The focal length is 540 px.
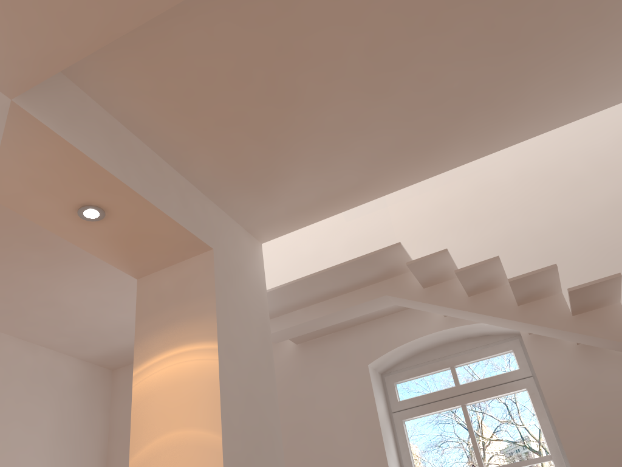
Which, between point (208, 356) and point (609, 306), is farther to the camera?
point (609, 306)

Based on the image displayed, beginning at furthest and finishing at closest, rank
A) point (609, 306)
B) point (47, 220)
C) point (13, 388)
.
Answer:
point (13, 388) > point (609, 306) > point (47, 220)

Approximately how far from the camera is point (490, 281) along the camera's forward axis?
3.78 meters

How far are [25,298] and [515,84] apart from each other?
410cm

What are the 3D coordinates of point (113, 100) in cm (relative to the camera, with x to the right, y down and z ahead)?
(-107, -72, 292)

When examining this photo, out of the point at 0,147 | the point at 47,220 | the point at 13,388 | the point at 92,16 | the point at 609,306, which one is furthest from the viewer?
the point at 13,388

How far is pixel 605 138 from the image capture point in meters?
4.74

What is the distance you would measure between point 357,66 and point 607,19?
1376 mm

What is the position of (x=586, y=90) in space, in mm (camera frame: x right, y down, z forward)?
(1719, -893, 3361)

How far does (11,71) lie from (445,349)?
4.00 meters

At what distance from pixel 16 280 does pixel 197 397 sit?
7.01ft

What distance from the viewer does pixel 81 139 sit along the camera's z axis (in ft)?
8.80

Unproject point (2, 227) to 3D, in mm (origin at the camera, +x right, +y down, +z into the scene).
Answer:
(-2111, -40, 3689)

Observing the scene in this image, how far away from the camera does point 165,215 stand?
3.17 m

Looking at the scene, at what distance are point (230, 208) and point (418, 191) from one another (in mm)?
2221

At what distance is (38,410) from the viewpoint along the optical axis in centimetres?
501

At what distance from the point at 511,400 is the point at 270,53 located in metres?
4.96

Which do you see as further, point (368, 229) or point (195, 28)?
point (368, 229)

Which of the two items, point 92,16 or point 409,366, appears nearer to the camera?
point 92,16

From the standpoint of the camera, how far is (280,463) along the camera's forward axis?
3361 mm

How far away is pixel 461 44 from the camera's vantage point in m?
2.93

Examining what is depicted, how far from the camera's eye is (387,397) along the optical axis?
4905 mm

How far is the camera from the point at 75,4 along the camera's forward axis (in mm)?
2025
